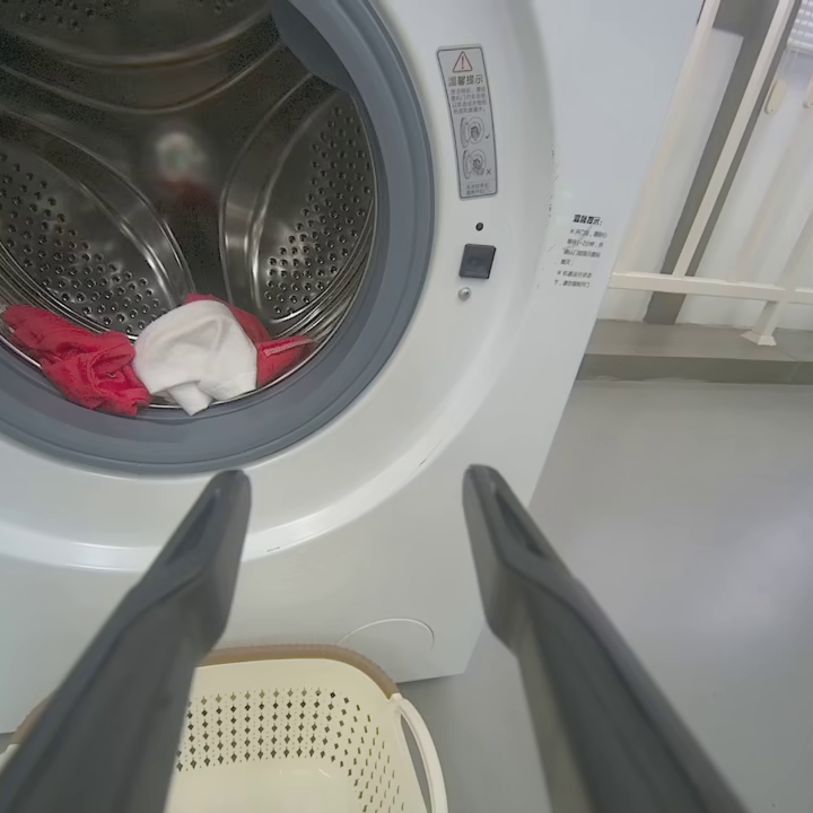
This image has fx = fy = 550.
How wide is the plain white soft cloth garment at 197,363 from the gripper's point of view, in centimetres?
8.7 cm
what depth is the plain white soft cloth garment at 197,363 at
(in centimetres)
42.9 cm
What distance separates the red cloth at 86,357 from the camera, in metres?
0.399 m
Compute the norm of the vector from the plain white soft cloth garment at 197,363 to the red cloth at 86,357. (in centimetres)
7.9 cm
